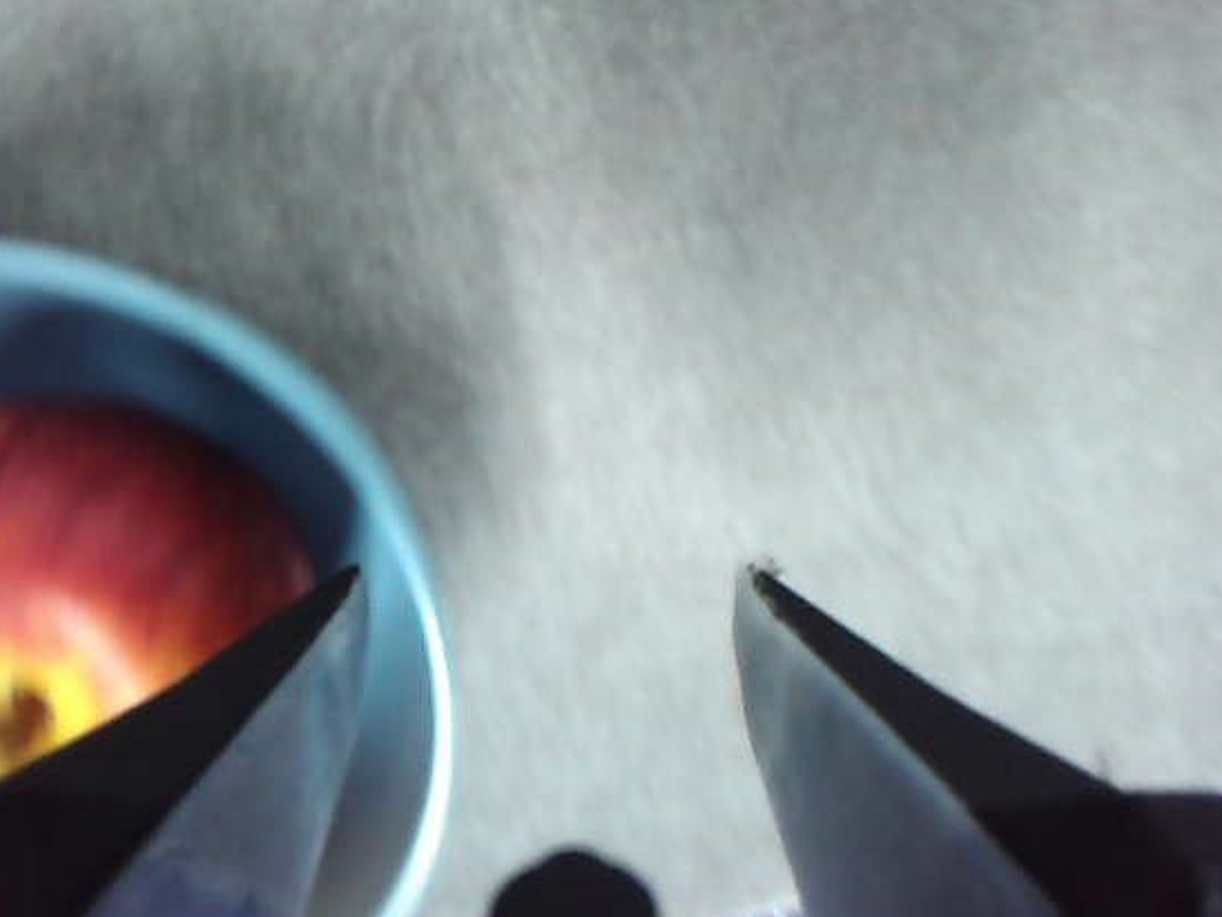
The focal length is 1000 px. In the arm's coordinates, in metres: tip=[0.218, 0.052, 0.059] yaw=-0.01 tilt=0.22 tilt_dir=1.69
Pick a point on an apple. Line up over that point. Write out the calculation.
Apple: at (32, 578)
Where the gripper would land: (566, 492)
Gap right in the image ≈ -0.064 m
Gap up in the image ≈ 0.004 m
Image right, in the arm's axes = (cos(yaw), sin(yaw)) = (cos(-0.01), sin(-0.01)) = (1.000, -0.010)
Image up, in the arm's axes = (-sin(yaw), cos(yaw)) = (0.010, 1.000)
Move = gap right × image right + gap up × image up = -0.064 × (1.000, -0.010) + 0.004 × (0.010, 1.000) = (-0.064, 0.005) m
Goal = tip + move = (0.218, 0.052) + (-0.064, 0.005) = (0.154, 0.057) m
Length of the move = √((-0.064)² + 0.005²) = 0.064 m
Already lined up (within 0.02 m)? 0.064 ≥ 0.02, so no
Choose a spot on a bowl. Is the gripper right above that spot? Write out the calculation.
Bowl: at (395, 603)
Where the gripper would land: (566, 492)
Gap right in the image ≈ -0.026 m
Gap up in the image ≈ -0.009 m
Image right, in the arm's axes = (cos(yaw), sin(yaw)) = (cos(-0.01), sin(-0.01)) = (1.000, -0.010)
Image up, in the arm's axes = (-sin(yaw), cos(yaw)) = (0.010, 1.000)
Move = gap right × image right + gap up × image up = -0.026 × (1.000, -0.010) + (-0.009) × (0.010, 1.000) = (-0.026, -0.009) m
Goal = tip + move = (0.218, 0.052) + (-0.026, -0.009) = (0.192, 0.043) m
Length of the move = √((-0.026)² + (-0.009)²) = 0.028 m
Lined up (within 0.02 m)? 0.028 ≥ 0.02, so no
